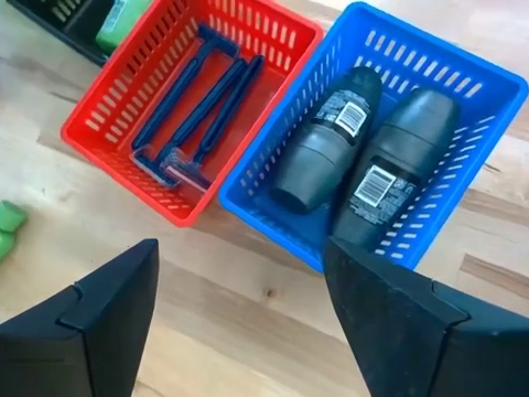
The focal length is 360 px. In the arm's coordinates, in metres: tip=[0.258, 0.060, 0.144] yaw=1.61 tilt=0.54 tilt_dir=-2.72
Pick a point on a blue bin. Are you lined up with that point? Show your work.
Blue bin: at (417, 61)
Going straight down, the gripper lands at: (278, 254)
Error right in the image: about 0.092 m
Error up in the image: about 0.121 m
Image right, in the arm's axes = (cos(yaw), sin(yaw)) = (cos(1.61), sin(1.61)) = (-0.039, 0.999)
Image up, in the arm's axes = (-sin(yaw), cos(yaw)) = (-0.999, -0.039)
Move = error right * image right + error up * image up = 0.092 * (-0.039, 0.999) + 0.121 * (-0.999, -0.039) = (-0.124, 0.087) m
New position = tip + move = (0.258, 0.060) + (-0.124, 0.087) = (0.134, 0.147) m
Distance to move = sqrt((-0.124)^2 + 0.087^2) = 0.151 m
Lined up (within 0.02 m)? 0.151 >= 0.02, so no
